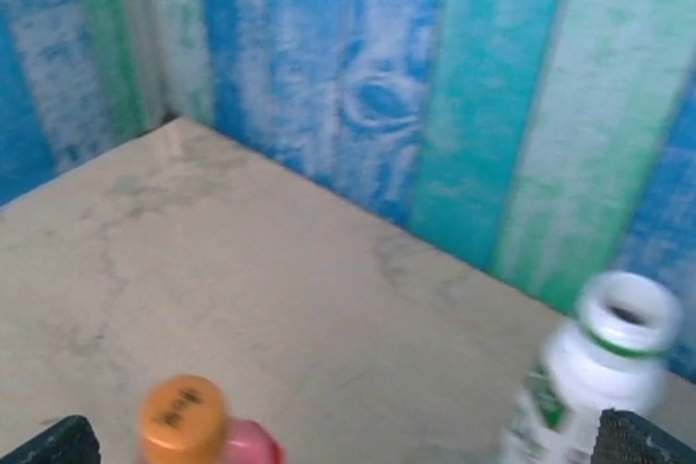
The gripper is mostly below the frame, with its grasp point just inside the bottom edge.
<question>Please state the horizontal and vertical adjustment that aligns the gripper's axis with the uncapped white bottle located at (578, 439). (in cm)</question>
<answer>It's 11.4 centimetres to the right and 15.7 centimetres down.</answer>
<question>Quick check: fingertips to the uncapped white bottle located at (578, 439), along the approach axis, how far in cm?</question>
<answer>Approximately 15.5 centimetres.</answer>
